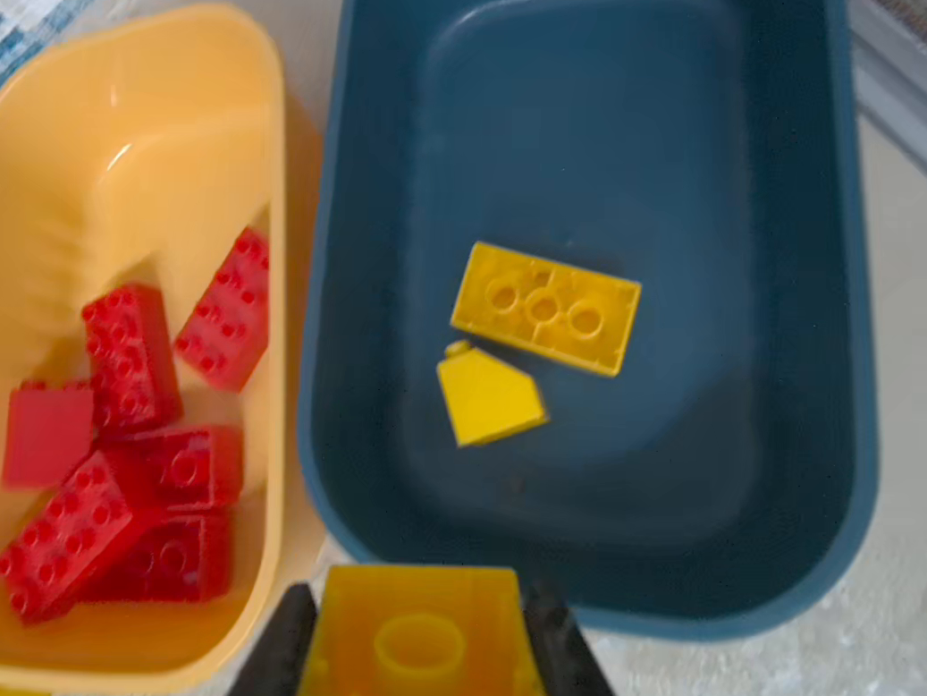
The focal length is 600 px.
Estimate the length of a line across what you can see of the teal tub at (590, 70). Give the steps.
Real size ≈ 16.3 cm
Opposite edges: (316, 250), (865, 221)
Apparent size = √((865 − 316)² + (250 − 221)²) = 550 px
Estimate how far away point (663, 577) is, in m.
0.19
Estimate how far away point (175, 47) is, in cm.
27.1
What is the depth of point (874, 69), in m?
0.27
